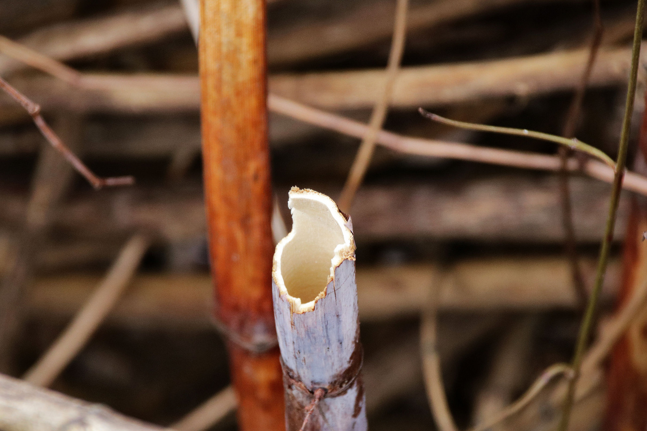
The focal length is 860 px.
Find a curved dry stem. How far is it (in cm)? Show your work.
Location: (523, 133)
Edges: (418, 111), (614, 161)
Size in the image = √((614 - 418)² + (161 - 111)²) = 202 px
Real size ≈ 5.3 cm
Depth = focal length · real size / size in the image = 860 · 5.3 / 202 = 22.6 cm
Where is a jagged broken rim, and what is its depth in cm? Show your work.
Location: (311, 248)
Edges: (297, 313), (324, 195)
Size in the image = √((324 - 297)² + (313 - 195)²) = 121 px
Real size ≈ 2.7 cm
Depth = focal length · real size / size in the image = 860 · 2.7 / 121 = 19.2 cm
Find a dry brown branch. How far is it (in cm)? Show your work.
Location: (370, 281)
Edges: (30, 301), (613, 281)
Size in the image = √((613 - 30)² + (301 - 281)²) = 583 px
Real size ≈ 25.5 cm
Depth = focal length · real size / size in the image = 860 · 25.5 / 583 = 37.6 cm
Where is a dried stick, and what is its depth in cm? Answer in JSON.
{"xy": [462, 149], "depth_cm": 28.6}
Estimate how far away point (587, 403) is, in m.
0.373
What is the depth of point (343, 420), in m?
0.204
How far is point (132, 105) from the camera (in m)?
0.325
